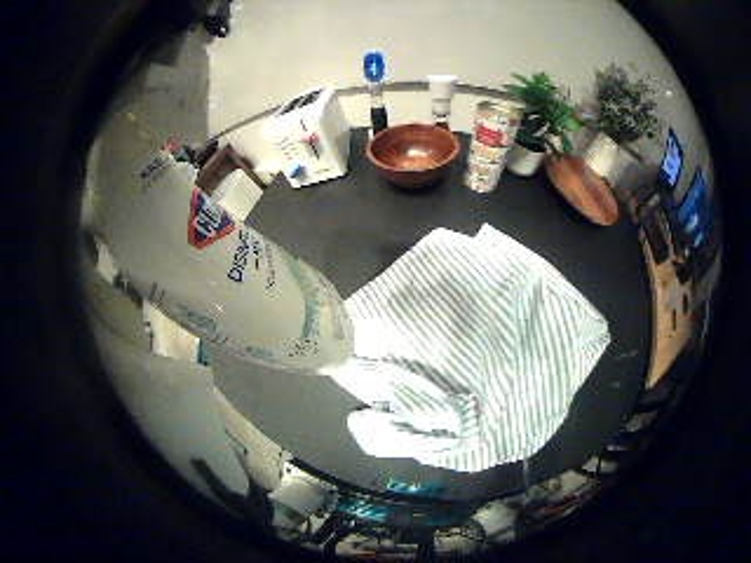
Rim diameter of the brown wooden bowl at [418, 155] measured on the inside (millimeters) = 172 millimeters
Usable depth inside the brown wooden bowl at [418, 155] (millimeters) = 78 millimeters
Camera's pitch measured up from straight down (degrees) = 20 deg
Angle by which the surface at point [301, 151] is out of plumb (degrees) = 2 deg
